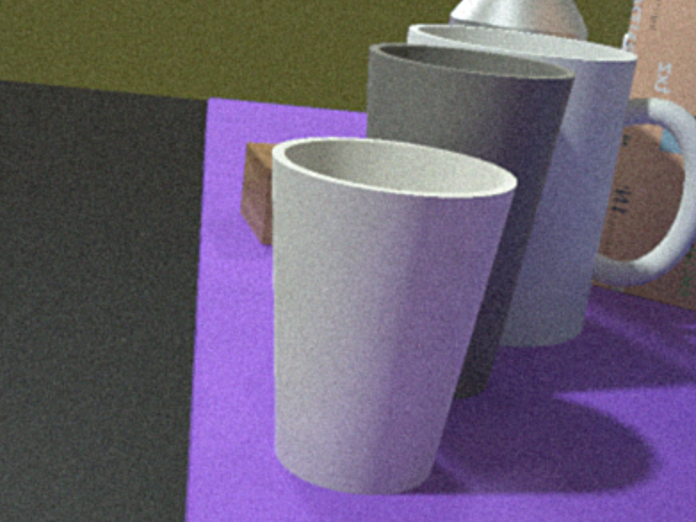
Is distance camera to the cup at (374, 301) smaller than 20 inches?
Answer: yes
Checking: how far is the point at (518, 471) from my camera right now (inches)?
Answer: 13.1 inches
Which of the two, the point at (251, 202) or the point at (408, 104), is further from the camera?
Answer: the point at (251, 202)
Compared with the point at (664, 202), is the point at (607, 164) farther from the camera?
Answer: no
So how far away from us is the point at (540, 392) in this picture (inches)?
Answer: 15.5 inches
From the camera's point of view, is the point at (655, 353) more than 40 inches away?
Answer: no
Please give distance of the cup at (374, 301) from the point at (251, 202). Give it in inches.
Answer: 10.5 inches
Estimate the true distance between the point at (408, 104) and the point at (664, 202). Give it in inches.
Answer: 7.8 inches
